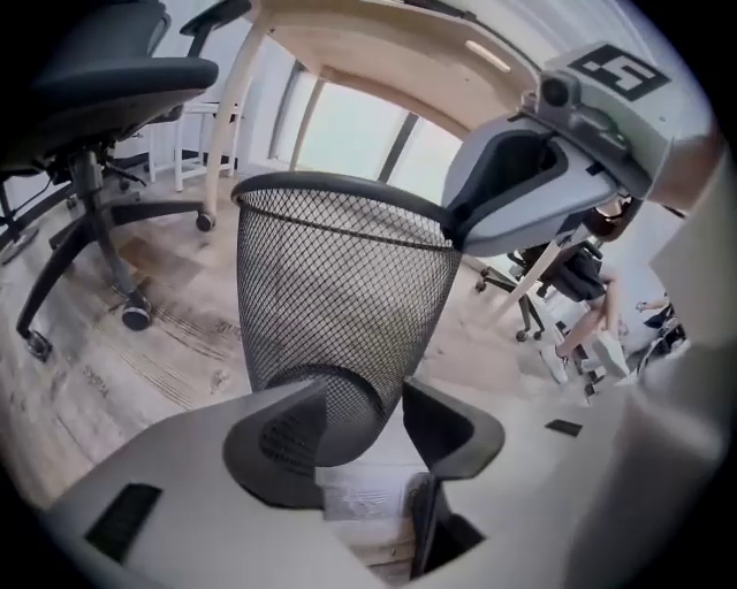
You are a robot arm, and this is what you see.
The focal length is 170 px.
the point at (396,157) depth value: 108.5 centimeters.
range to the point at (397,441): 28.5 centimeters.
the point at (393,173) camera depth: 117.4 centimeters.
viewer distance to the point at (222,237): 47.0 centimeters.
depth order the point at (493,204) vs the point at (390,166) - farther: The point at (390,166).
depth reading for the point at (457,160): 8.5 centimeters.
